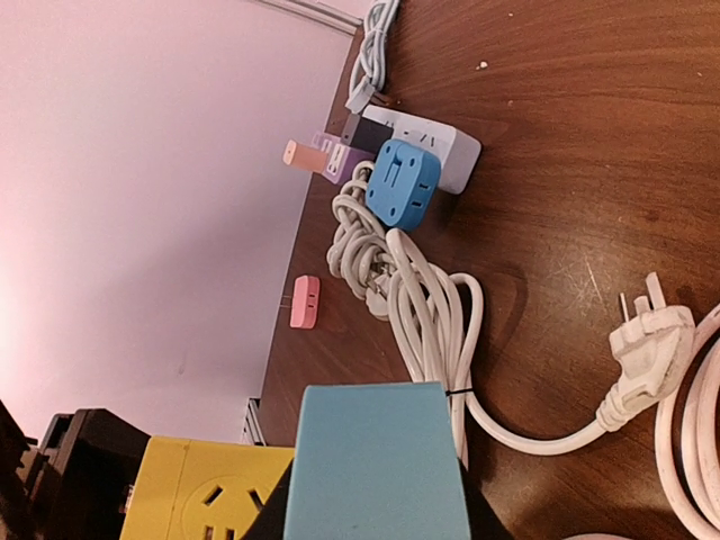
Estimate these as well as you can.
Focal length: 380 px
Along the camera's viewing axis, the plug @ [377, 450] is 2.9 inches out.
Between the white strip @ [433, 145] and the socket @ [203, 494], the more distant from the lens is the white strip.
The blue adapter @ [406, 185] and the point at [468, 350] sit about 4.4 inches from each other.
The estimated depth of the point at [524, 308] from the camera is 7.7 inches.
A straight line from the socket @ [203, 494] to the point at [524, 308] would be 6.9 inches long.
